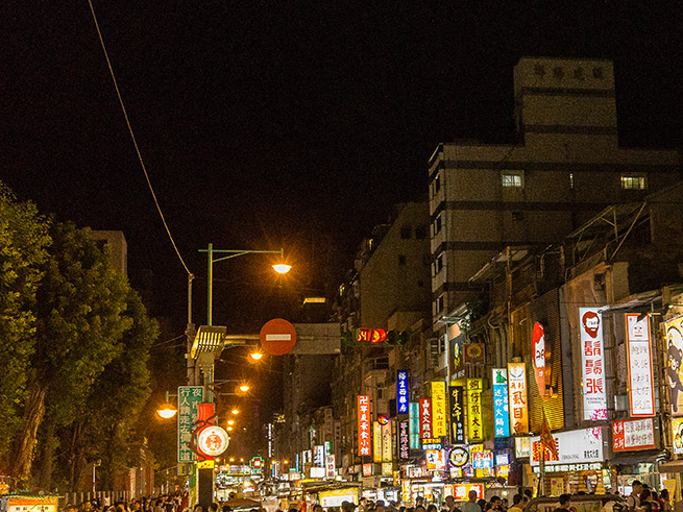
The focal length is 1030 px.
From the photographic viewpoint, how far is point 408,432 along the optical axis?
6293cm

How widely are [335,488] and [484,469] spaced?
28.7ft

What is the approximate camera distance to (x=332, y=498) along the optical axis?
130ft

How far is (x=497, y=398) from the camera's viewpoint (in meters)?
41.7

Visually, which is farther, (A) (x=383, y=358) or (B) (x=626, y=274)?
(A) (x=383, y=358)

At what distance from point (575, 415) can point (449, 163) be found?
27303 millimetres

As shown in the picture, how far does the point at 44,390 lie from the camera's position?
34452mm

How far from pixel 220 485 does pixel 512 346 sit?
41.5 metres

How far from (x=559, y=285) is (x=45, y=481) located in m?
20.1

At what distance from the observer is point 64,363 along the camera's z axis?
34508mm

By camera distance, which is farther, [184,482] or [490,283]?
[490,283]

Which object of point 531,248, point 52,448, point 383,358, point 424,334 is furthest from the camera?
point 383,358

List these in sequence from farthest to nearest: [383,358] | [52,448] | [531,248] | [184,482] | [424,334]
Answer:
[383,358] → [424,334] → [531,248] → [52,448] → [184,482]

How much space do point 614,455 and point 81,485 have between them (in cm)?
2610

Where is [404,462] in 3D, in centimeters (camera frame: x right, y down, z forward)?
(399, 1316, 6499)

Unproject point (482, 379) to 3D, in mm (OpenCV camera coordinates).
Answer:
(6646, 5815, 47957)

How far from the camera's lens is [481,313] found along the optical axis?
4955 centimetres

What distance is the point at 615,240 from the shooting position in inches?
1402

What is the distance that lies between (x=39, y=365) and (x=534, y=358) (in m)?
18.2

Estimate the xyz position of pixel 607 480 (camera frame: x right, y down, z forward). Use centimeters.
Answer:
(959, 811, 3619)

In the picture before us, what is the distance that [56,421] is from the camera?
119 ft

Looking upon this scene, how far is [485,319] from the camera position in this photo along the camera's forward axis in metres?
47.9

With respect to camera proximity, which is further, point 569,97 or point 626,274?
point 569,97
